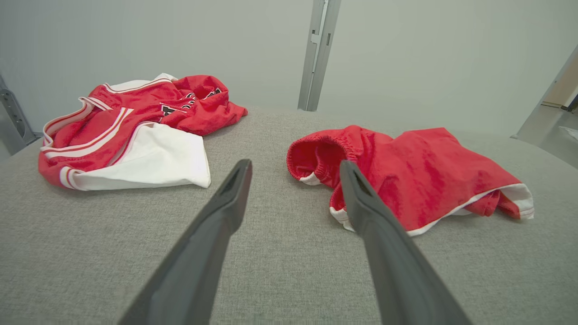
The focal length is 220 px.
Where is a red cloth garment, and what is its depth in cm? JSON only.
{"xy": [434, 181], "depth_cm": 23.9}
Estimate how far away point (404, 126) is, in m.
0.473
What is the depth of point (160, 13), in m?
0.631
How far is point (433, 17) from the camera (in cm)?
68.5
